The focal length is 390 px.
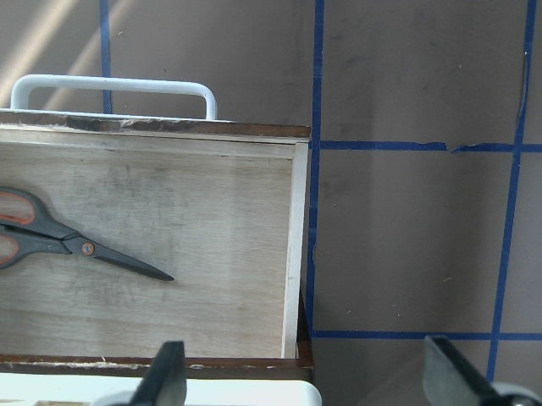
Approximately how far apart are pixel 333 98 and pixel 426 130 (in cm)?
11.4

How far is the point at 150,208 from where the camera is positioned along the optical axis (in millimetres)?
357

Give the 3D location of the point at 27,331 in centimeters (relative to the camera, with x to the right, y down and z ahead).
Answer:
(-22.8, 11.9, 36.4)

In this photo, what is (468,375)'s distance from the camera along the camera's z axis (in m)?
0.12

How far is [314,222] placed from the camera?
47.5 centimetres

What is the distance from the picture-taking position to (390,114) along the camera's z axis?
453mm

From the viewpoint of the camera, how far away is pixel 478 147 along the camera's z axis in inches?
18.01

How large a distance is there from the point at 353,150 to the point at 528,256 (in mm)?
252

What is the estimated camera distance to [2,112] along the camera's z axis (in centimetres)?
28.6

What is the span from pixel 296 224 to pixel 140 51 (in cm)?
28.3

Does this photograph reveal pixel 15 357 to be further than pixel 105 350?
No

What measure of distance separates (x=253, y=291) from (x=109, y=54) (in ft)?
1.03

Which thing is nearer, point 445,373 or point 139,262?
point 445,373

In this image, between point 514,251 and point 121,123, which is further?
point 514,251

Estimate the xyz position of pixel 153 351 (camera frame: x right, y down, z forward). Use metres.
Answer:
(-0.110, 0.137, 0.365)

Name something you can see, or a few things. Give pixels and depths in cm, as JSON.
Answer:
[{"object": "scissors", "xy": [59, 241], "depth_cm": 35.2}]

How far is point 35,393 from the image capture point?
26.3cm

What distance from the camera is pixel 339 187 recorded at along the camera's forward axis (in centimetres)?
46.7
